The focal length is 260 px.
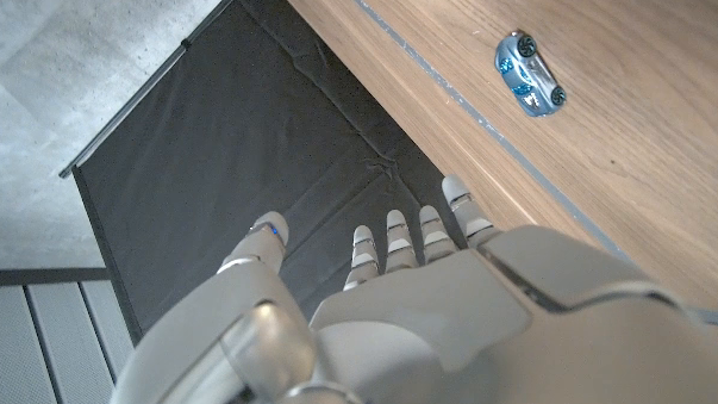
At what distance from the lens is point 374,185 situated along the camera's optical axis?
0.66 meters

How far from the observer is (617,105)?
192 mm

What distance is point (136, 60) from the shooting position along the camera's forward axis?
91.5cm

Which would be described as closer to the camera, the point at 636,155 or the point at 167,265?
the point at 636,155

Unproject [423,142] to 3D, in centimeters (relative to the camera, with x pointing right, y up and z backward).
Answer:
(14.3, 12.1, -58.8)

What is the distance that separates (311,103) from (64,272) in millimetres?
1559

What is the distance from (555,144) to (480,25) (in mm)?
130

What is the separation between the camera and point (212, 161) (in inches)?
30.28

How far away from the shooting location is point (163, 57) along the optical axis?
96.2 cm

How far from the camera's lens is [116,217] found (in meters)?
0.81

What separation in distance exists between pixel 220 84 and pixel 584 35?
90.3 cm

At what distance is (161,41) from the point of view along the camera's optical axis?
0.92 metres

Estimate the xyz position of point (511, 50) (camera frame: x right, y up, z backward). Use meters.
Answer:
(0.126, 0.115, -0.220)

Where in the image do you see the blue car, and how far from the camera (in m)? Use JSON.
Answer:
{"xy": [530, 74], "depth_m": 0.220}

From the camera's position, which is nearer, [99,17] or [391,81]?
[391,81]

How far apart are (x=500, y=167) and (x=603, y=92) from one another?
0.19 meters

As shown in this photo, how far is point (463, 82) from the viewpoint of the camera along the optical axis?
32.9 cm
